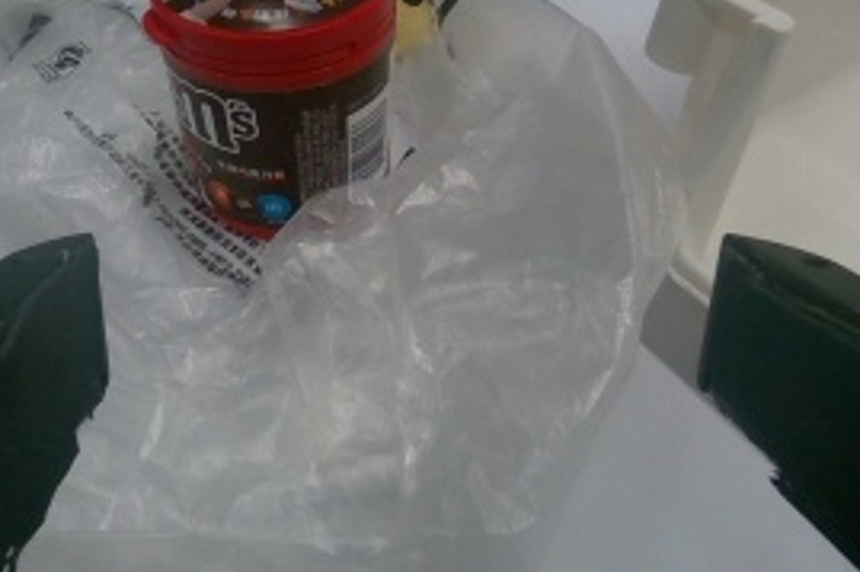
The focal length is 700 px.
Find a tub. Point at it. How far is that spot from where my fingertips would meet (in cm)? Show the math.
Where the fingertips would meet: at (395, 266), depth ≈ 11.2 cm
Tub: at (282, 75), depth ≈ 16.6 cm
Forward = object depth - fingertip depth = 16.6 - 11.2 = 5.4 cm
Right of the fingertips ≈ -2.3 cm
Down from the fingertips ≈ -4.3 cm
Straight-line distance = sqrt(forward^2 + right^2 + down^2) = sqrt(5.4^2 + (-2.3)^2 + (-4.3)^2) = 7.3 cm
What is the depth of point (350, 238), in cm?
16.8
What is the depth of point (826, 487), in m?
0.07
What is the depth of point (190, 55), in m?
0.17
